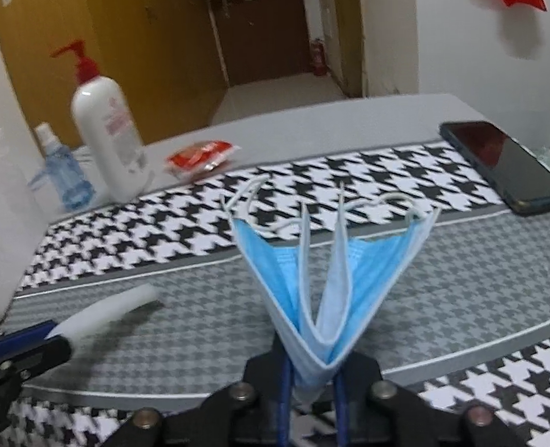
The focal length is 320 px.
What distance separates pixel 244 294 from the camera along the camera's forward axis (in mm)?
206

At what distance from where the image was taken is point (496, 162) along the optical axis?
246mm

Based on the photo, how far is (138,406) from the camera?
15.5 cm

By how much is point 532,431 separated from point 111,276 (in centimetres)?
32.2

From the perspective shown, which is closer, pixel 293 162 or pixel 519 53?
pixel 293 162

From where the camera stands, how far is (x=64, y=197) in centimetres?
36.6

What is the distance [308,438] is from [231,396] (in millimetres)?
83

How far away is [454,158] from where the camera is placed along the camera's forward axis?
11.04 inches

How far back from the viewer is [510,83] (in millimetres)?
1021

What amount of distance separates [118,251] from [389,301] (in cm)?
24.2

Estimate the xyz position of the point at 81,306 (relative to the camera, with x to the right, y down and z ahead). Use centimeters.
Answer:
(-17.2, 6.7, 23.3)

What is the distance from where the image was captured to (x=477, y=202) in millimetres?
226

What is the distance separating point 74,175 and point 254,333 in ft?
1.114

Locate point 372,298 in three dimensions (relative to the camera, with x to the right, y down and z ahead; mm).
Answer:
(31, 23, 94)

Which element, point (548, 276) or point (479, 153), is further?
point (479, 153)

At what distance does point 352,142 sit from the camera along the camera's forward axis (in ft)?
1.110

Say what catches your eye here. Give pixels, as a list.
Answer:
- folded masks [328,280]

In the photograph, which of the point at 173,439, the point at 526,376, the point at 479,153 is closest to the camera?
the point at 173,439
